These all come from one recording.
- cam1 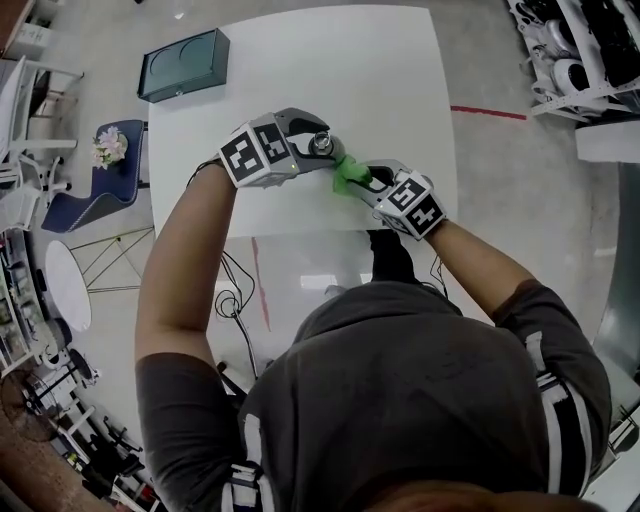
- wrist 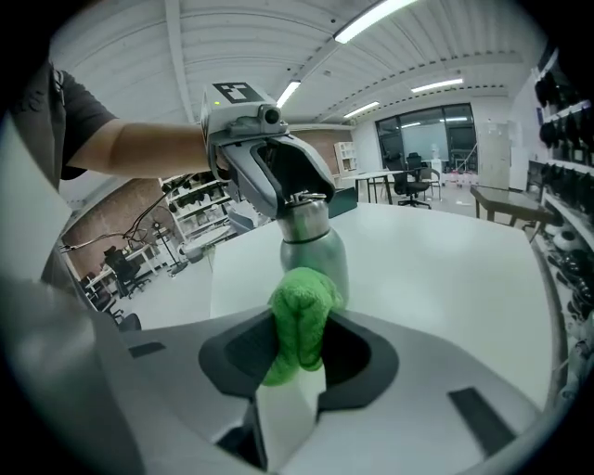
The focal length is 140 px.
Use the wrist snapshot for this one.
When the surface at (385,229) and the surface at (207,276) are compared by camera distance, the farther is the surface at (207,276).
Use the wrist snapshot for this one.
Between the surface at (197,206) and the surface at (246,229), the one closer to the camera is the surface at (246,229).
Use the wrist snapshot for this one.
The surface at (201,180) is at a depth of 2.7 m.
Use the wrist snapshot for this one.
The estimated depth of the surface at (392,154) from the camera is 2.1 m.
